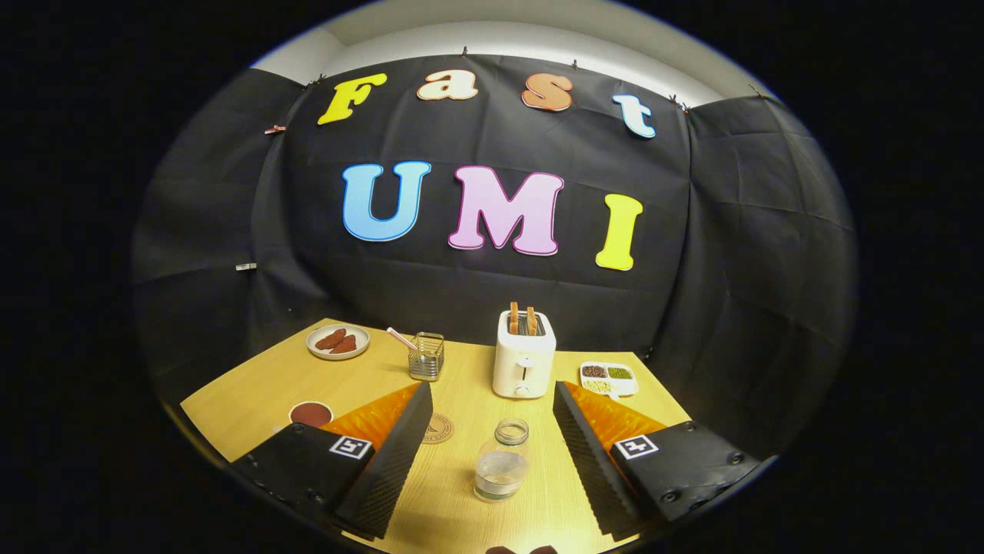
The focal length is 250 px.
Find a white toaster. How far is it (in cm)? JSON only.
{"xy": [524, 351], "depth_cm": 47.3}
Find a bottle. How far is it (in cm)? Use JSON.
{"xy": [503, 452], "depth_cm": 20.1}
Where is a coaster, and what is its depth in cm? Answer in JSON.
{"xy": [439, 433], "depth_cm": 37.6}
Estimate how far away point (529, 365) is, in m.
0.465
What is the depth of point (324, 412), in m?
0.274
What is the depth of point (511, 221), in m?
0.755
